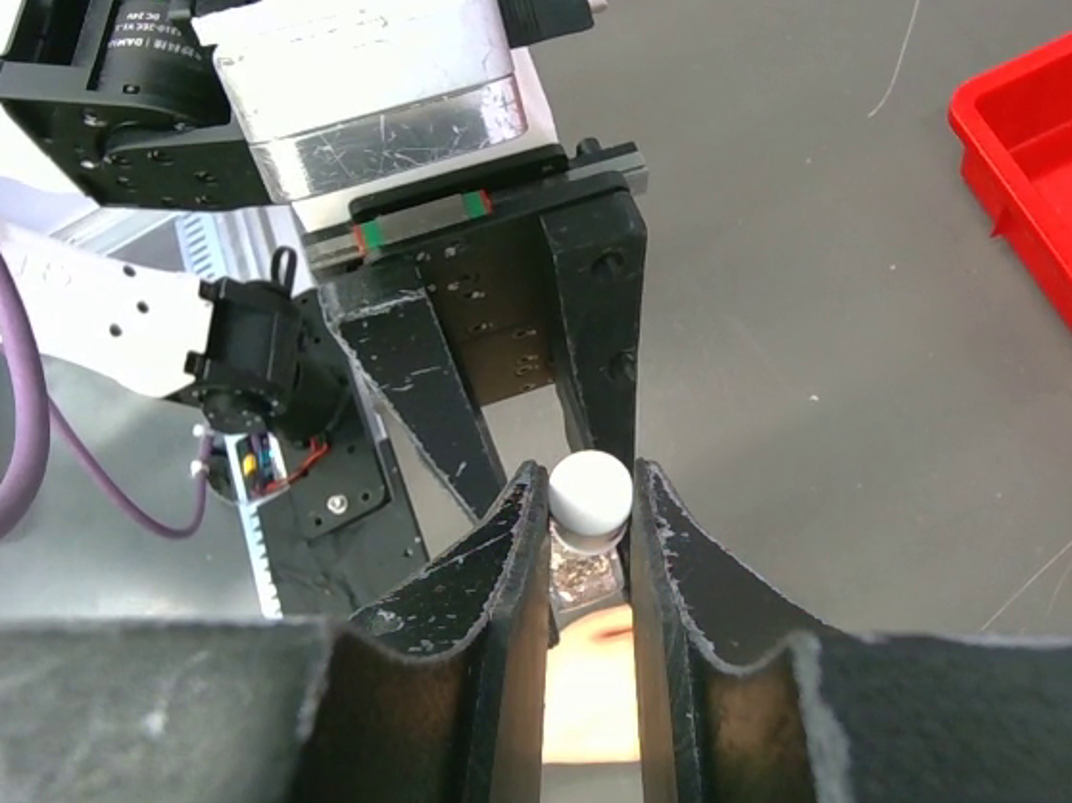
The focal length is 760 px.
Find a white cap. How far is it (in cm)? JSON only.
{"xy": [590, 483], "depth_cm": 13.3}
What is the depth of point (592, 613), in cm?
46.7
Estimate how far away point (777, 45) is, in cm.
59.6
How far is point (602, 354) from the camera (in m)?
0.186
